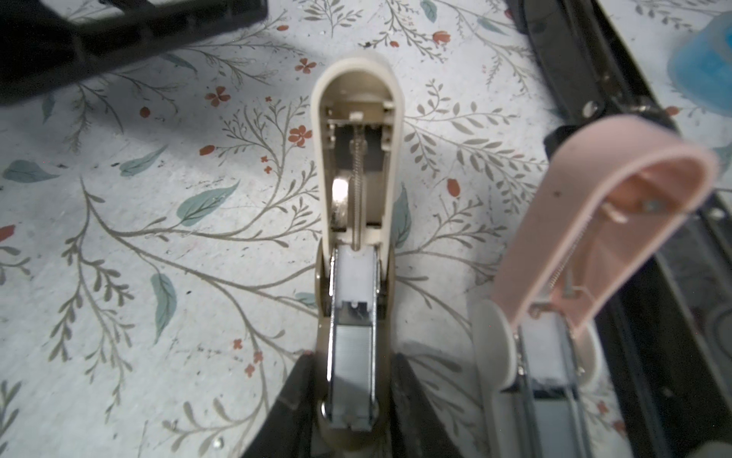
foreground pick, point (x=194, y=208) vs point (x=518, y=385)	point (x=518, y=385)
estimated depth of point (x=308, y=406) (mm)	69
point (x=135, y=384) depth (from camera) (mm)	99
